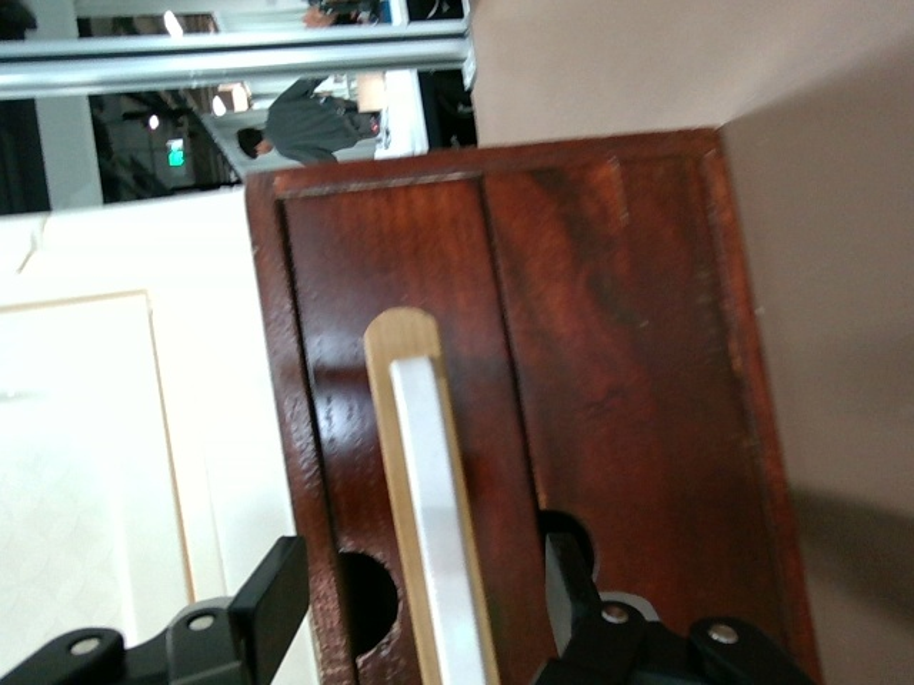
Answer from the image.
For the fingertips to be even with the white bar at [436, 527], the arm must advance 2 centimetres.
